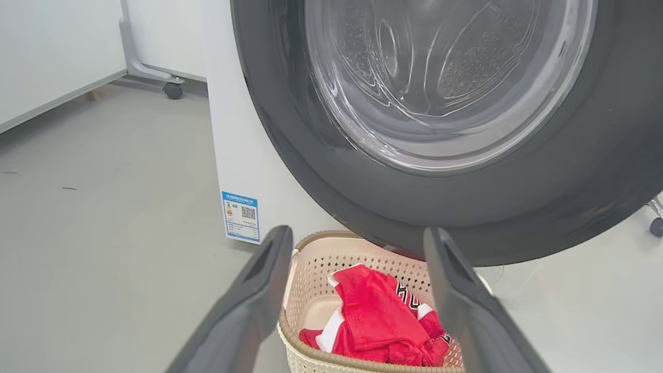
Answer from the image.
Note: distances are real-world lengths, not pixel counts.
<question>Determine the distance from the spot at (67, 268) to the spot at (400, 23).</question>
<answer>56.8 centimetres</answer>
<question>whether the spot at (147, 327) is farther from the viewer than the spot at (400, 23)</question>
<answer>yes</answer>
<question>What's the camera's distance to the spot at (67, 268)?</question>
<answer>50.2 centimetres</answer>
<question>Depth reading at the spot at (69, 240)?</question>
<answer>54.1 centimetres</answer>
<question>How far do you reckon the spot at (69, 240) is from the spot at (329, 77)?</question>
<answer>48.1 centimetres</answer>
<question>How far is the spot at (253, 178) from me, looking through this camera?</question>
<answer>50.8 centimetres</answer>
